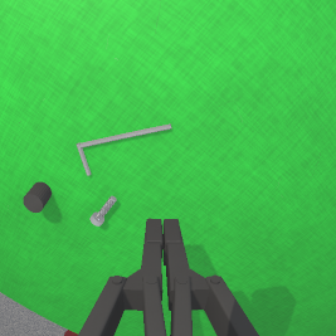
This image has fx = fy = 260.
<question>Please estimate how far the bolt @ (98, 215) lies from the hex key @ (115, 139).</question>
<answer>~68 mm</answer>
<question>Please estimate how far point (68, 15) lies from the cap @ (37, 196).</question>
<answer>~138 mm</answer>
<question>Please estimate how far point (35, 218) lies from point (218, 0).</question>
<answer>~237 mm</answer>
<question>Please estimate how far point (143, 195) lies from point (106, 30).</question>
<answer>~129 mm</answer>
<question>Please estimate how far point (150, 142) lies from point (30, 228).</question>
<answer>~147 mm</answer>
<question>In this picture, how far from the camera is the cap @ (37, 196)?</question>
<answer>~188 mm</answer>
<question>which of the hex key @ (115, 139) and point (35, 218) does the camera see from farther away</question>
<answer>Point (35, 218)</answer>
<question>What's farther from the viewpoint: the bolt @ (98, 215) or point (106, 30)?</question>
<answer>The bolt @ (98, 215)</answer>
